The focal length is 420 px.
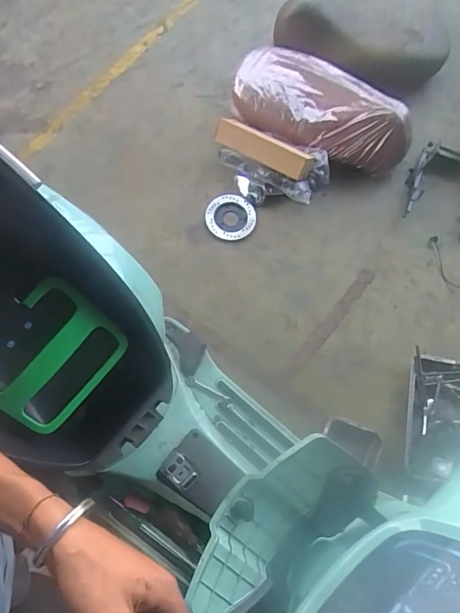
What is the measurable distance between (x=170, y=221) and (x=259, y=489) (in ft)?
3.517

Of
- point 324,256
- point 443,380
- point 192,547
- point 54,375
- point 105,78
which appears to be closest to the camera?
point 54,375

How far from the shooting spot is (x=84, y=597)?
0.253 metres

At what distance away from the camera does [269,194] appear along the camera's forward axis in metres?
1.552

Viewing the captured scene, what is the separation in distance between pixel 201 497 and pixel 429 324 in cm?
102.3

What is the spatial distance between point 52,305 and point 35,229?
96 millimetres

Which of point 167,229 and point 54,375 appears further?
point 167,229

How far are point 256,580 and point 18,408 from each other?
18.19 inches

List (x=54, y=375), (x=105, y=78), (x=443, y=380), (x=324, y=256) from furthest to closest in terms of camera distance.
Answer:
(x=105, y=78) > (x=324, y=256) > (x=443, y=380) > (x=54, y=375)

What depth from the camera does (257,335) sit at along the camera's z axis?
4.677 feet

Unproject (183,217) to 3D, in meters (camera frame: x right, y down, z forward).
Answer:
(-0.167, -0.287, 1.526)

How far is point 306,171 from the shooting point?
1549 mm

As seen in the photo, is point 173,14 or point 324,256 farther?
point 173,14

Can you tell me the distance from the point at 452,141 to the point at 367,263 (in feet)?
1.689

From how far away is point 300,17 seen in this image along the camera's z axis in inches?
64.86

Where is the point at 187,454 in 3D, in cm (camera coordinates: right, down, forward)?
(-8.9, 31.4, 83.9)

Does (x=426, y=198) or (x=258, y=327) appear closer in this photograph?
(x=258, y=327)

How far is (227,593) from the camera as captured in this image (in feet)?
1.969

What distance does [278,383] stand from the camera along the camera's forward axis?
138.9 centimetres

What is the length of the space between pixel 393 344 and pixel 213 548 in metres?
1.007

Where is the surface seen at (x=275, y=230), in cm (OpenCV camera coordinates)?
(14.9, -23.8, 151.8)

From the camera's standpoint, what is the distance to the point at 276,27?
1.660 m

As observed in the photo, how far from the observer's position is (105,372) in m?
0.563
